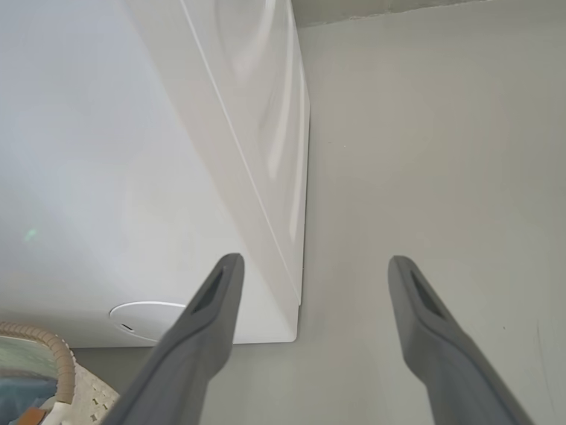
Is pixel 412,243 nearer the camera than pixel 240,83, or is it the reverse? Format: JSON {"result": "pixel 240,83"}
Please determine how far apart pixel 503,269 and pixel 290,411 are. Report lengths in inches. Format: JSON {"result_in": 9.4}
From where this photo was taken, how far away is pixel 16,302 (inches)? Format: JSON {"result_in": 12.1}
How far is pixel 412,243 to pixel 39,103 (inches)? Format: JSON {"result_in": 13.6}
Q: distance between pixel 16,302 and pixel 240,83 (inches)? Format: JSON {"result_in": 10.3}
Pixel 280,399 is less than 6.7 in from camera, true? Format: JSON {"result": false}
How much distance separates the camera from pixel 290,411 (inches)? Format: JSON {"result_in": 12.7}
